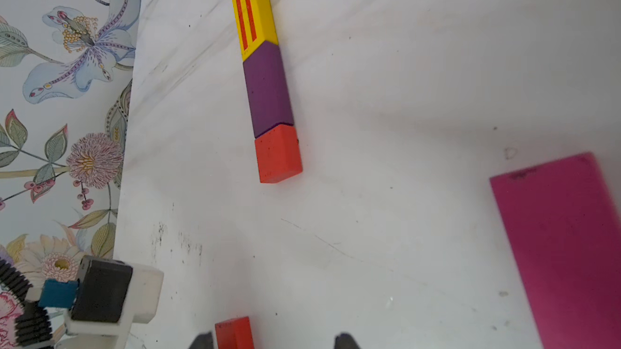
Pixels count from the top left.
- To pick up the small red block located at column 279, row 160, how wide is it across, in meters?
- 0.031 meters.
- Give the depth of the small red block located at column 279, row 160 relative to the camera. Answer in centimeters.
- 20.4 centimeters.
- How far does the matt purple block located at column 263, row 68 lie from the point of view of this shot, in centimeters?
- 22.0 centimeters.
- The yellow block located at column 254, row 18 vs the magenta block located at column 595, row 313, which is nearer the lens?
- The magenta block.
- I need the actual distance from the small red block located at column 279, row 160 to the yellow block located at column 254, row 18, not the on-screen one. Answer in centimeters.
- 10.3 centimeters.
